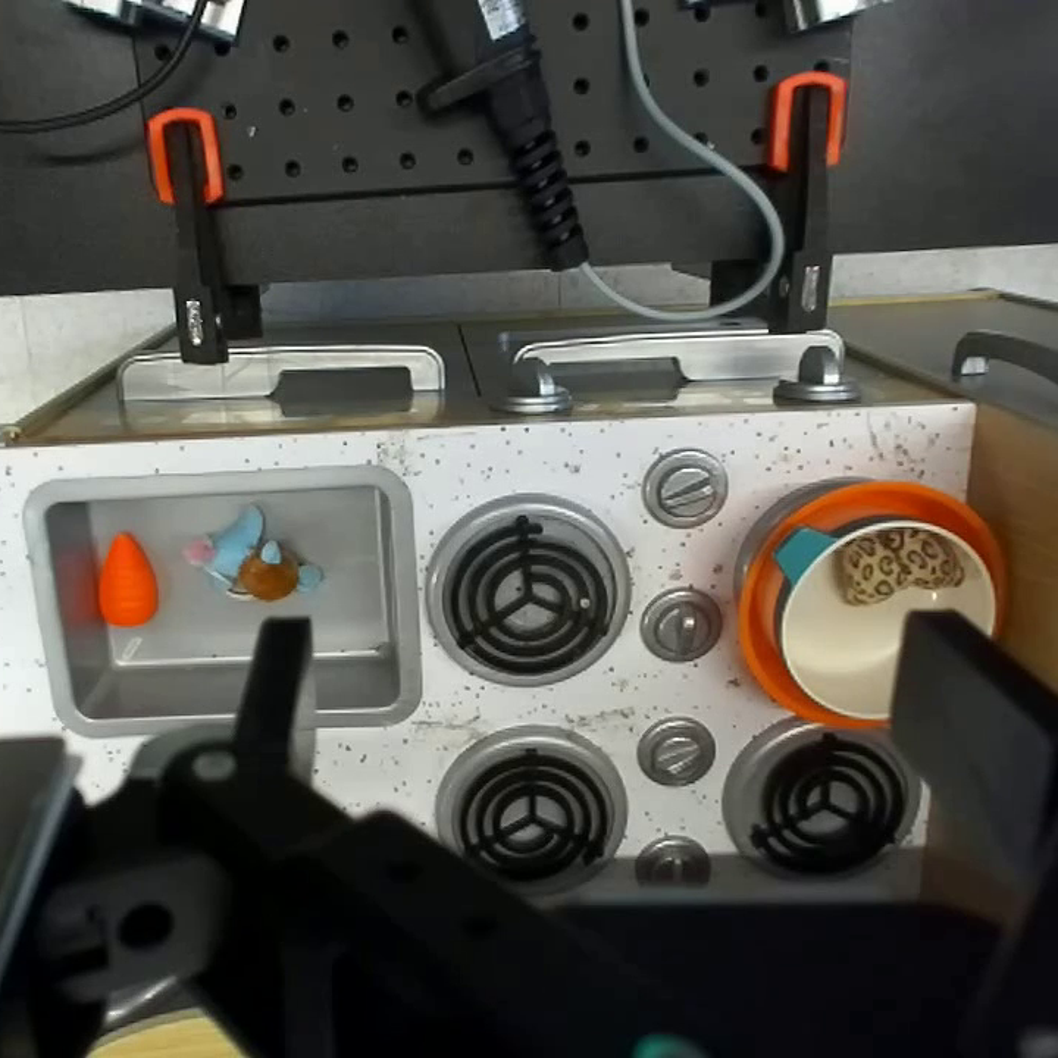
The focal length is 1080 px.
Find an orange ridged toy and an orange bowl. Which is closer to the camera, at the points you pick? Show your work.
Orange ridged toy: pixel (124, 582), depth: about 81.0 cm
Orange bowl: pixel (758, 632), depth: about 66.5 cm
Compare the depths: 66.5 < 81.0
Answer: orange bowl
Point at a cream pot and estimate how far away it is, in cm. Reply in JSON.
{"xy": [847, 660], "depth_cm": 67.5}
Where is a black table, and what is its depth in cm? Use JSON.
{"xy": [0, 190], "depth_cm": 54.1}
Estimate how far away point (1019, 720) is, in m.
0.13
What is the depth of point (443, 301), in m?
1.25
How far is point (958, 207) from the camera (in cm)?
56.0
